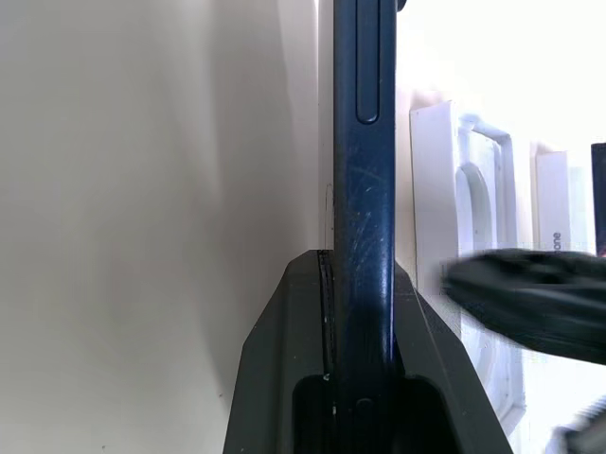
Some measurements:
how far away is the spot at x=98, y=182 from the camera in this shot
Roughly 7.5 cm
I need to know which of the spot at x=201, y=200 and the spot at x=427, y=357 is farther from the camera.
The spot at x=201, y=200
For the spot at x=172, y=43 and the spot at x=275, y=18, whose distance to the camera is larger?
The spot at x=275, y=18
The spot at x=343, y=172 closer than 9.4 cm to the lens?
Yep
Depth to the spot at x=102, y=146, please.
Roughly 7.6 cm
